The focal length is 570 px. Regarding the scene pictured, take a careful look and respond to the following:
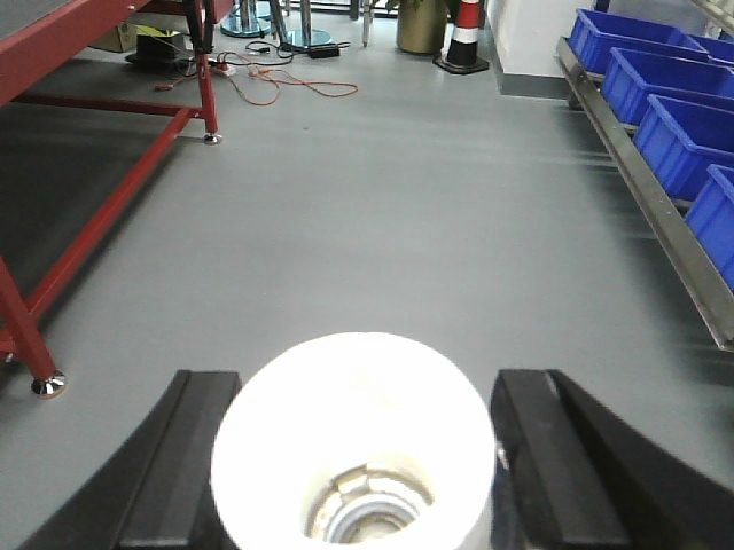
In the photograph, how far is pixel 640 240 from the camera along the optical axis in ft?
6.505

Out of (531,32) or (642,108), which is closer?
(642,108)

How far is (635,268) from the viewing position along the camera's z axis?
6.130ft

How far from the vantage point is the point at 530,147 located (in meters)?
2.438

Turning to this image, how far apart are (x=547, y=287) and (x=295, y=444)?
176.5 centimetres

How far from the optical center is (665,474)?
8.6 centimetres

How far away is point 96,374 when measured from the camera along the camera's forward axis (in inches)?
58.17

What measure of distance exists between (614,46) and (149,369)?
1954 millimetres

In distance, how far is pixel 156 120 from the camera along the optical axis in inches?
98.14

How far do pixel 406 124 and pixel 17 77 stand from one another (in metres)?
1.643

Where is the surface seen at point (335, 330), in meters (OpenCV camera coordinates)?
(-0.086, 0.211, 1.620)

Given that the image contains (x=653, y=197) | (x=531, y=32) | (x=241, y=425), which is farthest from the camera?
(x=531, y=32)

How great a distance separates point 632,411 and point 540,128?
147.7 cm

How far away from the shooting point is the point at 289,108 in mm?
2630

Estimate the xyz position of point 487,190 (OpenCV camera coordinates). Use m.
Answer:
(0.467, -0.252, 2.180)

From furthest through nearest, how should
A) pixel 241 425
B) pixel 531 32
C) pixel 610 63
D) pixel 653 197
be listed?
pixel 531 32
pixel 610 63
pixel 653 197
pixel 241 425

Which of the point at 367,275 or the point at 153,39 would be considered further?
the point at 153,39

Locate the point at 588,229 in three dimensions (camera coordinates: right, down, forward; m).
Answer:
(0.786, -0.094, 2.017)

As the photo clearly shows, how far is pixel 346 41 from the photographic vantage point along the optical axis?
10.679ft

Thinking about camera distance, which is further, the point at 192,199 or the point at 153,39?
the point at 153,39

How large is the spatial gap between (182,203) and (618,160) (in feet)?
4.882

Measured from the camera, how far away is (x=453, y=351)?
1577 millimetres

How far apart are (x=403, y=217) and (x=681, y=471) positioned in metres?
1.957
